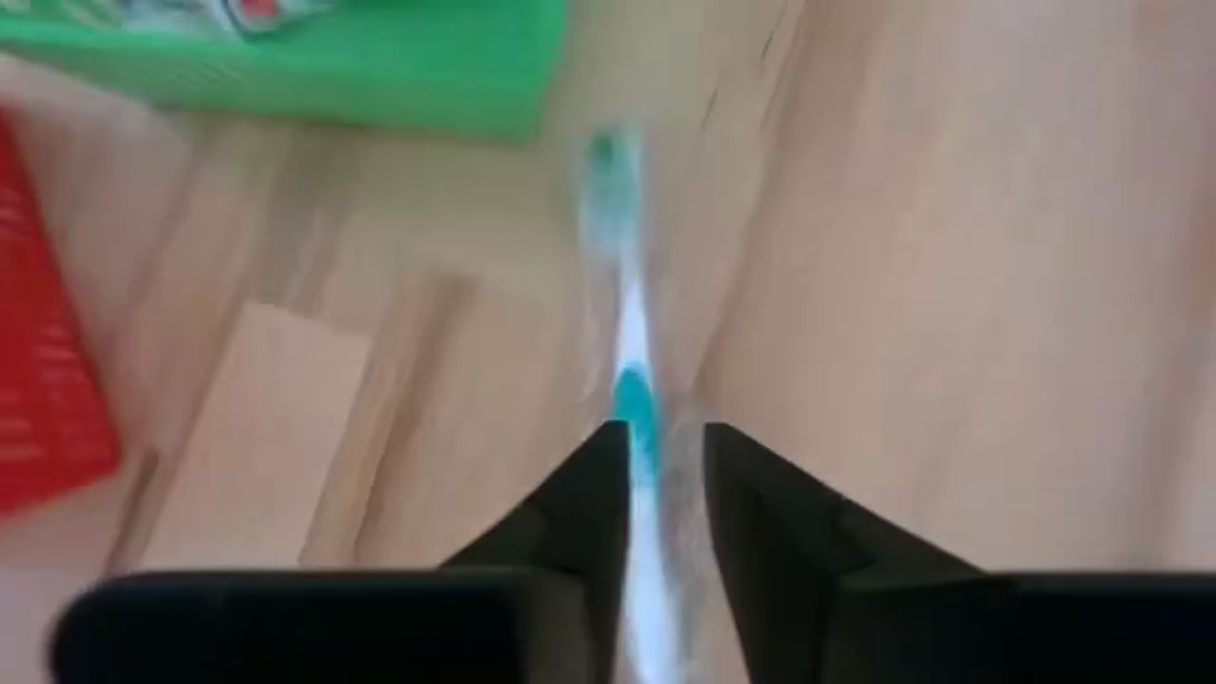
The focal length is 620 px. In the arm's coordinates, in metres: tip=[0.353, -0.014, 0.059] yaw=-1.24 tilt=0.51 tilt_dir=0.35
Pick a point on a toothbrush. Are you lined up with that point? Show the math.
Toothbrush: pixel (622, 361)
Spot straight below the gripper: (652, 451)
Error right in the picture ≈ -0.008 m
Error up in the picture ≈ 0.026 m
Picture right, in the arm's axes = (cos(yaw), sin(yaw)) = (cos(-1.24), sin(-1.24)) = (0.325, -0.946)
Picture up, in the arm's axes = (-sin(yaw), cos(yaw)) = (0.946, 0.325)
Move = error right * picture right + error up * picture up = -0.008 * (0.325, -0.946) + 0.026 * (0.946, 0.325) = (0.022, 0.016) m
Target = tip + move = (0.353, -0.014) + (0.022, 0.016) = (0.375, 0.002) m
Distance to move = sqrt(0.022^2 + 0.016^2) = 0.027 m
Lined up (within 0.02 m)? 0.027 >= 0.02, so no
